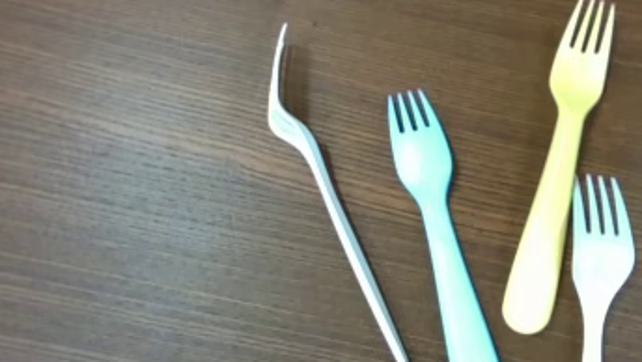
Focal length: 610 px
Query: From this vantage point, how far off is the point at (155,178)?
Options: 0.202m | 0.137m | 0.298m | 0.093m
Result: 0.298m
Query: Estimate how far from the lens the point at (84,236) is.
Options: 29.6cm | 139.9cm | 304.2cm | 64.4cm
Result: 29.6cm
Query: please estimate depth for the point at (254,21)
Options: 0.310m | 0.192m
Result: 0.310m
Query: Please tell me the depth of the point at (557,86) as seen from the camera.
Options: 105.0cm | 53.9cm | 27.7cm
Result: 27.7cm
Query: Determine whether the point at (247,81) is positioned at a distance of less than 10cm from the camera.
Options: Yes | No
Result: No
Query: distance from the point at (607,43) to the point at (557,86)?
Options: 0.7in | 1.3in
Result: 1.3in
